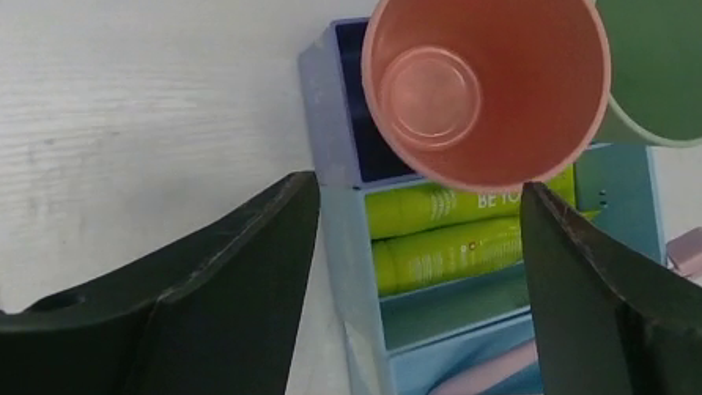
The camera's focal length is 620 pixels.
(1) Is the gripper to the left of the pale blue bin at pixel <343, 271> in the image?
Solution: Nope.
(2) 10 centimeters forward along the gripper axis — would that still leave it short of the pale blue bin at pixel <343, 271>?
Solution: Nope.
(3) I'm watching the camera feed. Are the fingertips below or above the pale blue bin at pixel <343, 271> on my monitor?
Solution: Above.
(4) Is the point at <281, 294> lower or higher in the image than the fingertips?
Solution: Lower.
